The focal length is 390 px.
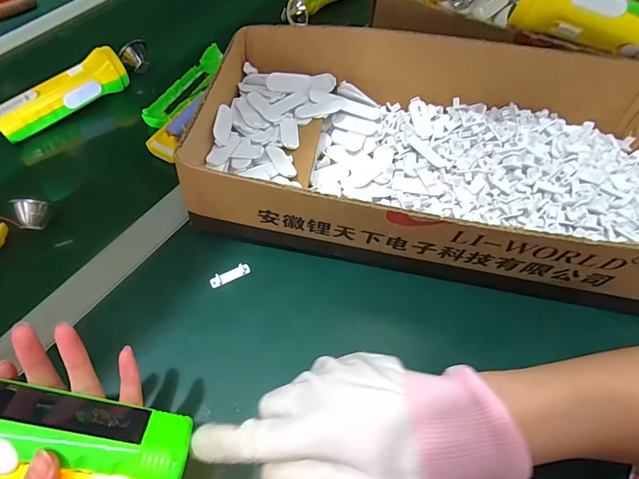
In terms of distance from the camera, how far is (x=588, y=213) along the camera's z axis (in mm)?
353

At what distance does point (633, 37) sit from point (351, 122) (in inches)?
10.29

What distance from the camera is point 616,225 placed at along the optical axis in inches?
13.56

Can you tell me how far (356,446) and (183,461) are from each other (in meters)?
0.089

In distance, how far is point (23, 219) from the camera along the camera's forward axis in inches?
13.41

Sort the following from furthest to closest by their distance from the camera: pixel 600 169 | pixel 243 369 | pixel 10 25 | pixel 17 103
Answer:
pixel 10 25, pixel 17 103, pixel 600 169, pixel 243 369

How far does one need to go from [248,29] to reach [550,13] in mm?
291

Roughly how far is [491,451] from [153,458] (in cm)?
15.8

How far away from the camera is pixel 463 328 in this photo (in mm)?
350

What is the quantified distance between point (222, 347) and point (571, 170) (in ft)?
1.115

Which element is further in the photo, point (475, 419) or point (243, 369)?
point (243, 369)

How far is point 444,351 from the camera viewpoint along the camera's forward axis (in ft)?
1.132

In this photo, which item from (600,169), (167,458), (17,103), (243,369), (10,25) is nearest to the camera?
(167,458)

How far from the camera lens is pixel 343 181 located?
0.412 metres

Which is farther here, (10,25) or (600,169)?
(10,25)

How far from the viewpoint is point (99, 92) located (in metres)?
0.468

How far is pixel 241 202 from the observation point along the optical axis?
0.310 meters

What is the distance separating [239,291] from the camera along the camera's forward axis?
1.082 ft

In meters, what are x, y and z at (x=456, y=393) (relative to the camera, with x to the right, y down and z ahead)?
(0.065, 0.076, 0.193)

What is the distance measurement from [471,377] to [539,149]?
27.8cm

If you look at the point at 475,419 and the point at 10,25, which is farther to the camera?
the point at 10,25

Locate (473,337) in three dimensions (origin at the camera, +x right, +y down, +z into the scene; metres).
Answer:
(0.129, 0.086, 0.348)

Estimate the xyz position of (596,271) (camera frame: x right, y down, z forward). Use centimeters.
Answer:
(19.8, 2.5, 30.9)
